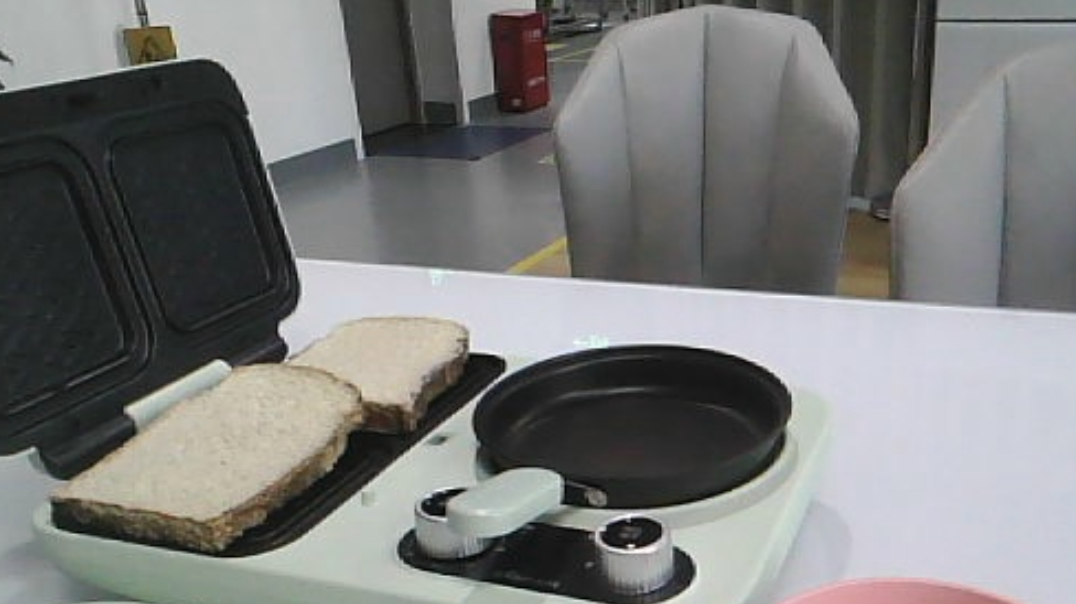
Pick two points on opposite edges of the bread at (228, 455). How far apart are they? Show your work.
Physical size ≈ 13.3 cm
Edge pixels: (118, 535), (337, 378)
Apparent size = √((337 − 118)² + (535 − 378)²) = 269 px
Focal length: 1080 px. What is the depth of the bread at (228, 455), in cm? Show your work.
Distance from the camera = focal length × physical size / apparent size = 1080 × 13.3 / 269 = 53.4 cm
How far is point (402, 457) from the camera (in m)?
0.557
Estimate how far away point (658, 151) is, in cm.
180.7
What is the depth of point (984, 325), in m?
0.857
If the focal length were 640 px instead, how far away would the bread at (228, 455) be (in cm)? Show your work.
Distance from the camera = focal length × physical size / apparent size = 640 × 13.3 / 269 = 31.6 cm
